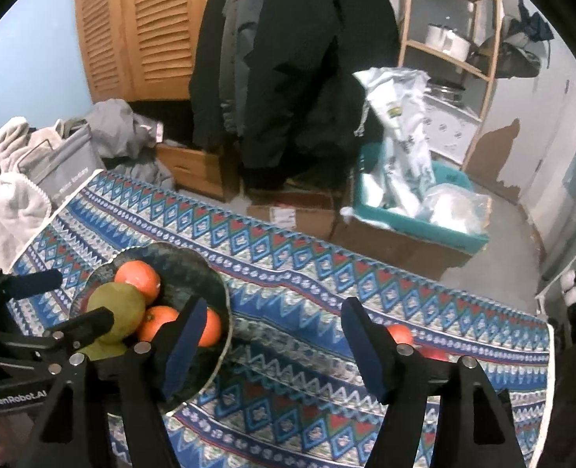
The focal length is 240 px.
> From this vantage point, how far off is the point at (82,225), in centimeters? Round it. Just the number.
37
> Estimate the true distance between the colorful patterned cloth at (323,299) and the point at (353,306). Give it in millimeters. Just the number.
201
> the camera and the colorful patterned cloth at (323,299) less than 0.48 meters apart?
Yes
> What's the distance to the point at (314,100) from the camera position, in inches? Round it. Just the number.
21
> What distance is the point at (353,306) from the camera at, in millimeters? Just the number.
105
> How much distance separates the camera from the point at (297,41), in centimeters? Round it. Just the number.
38
